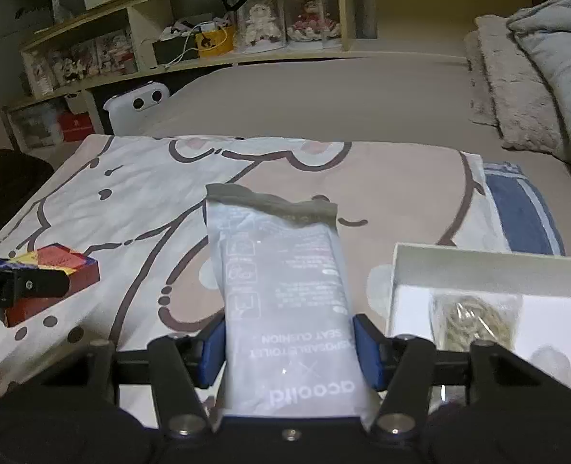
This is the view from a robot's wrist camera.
Q: Would you say the pale blue plastic packet @ (282, 293) lies more than 7 cm from where the camera is? Answer yes or no.
A: Yes.
Q: How far are the pale blue plastic packet @ (282, 293) and the spot at (539, 90) from each other?
A: 64.8 cm.
Q: how far away is the wooden shelf @ (342, 7) from the white open box @ (527, 269)
A: 83.9 cm.
Q: Find the distance between the wooden shelf @ (342, 7) and the camera.
A: 81.2 cm.
Q: Quick one: depth of the white open box @ (527, 269)?
A: 26.5 cm.
Q: Please determine whether the spot at (93, 223) is closer to the camera than the spot at (110, 37). Answer yes or no.
A: Yes.
Q: The spot at (464, 344) or the spot at (392, 100): which one is nearer the camera?
A: The spot at (464, 344).
